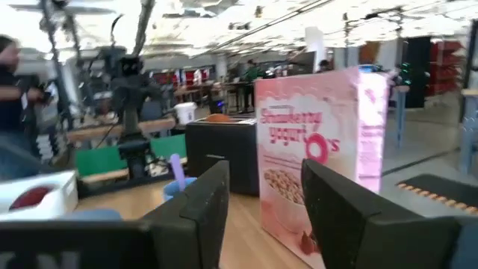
In which direction and by how much should the end effector translate sideways to align with the pink cereal box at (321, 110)? Give it in mm. No need to be exact. right 91 mm
What's the sideways correction so the jaws line up with the small blue cup at (172, 187)? Give it in mm. No need to be exact. left 130 mm
Looking at this wrist-camera photo, should the end effector go up or down to be pointed right at the small blue cup at (172, 187)? down
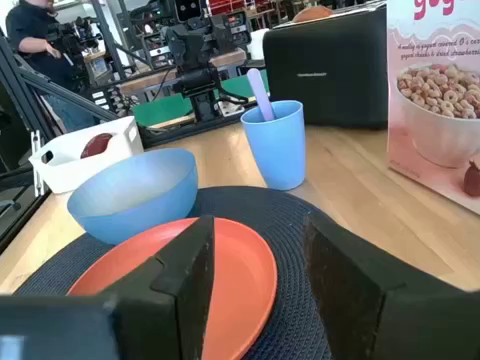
In which direction and by how much should the end effector translate sideways to align with the pink cereal box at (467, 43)? Give it in mm. No need to be exact. right 185 mm
What's the sideways correction so the jaws line up with the small blue cup at (276, 136)? Give it in mm. No need to be exact. right 53 mm
Looking at this wrist-camera photo, should the end effector go up or down to be pointed right at the pink cereal box? up
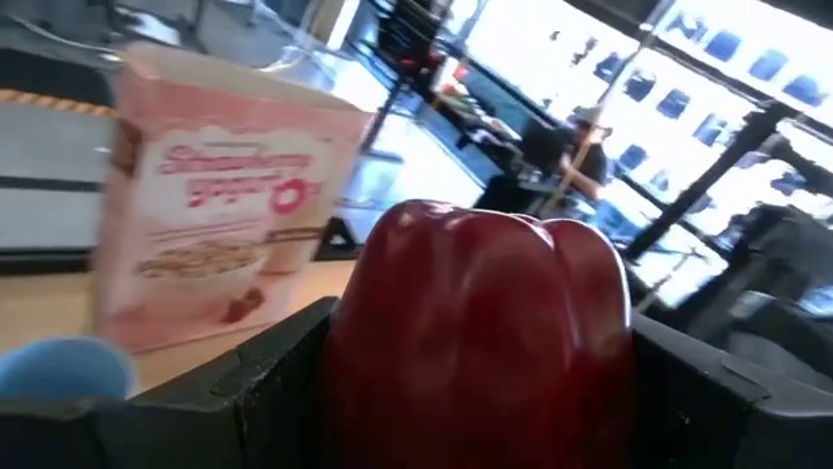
In which direction and by how much should the end effector translate sideways to align with the pink cereal box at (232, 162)? Give it in mm. No need to be exact. left 161 mm
What's the sideways correction so the jaws line up with the small blue cup? Give it in mm. No need to be exact. left 256 mm
Looking at this wrist-camera photo, should the end effector go up or down to be pointed right at the small blue cup? down
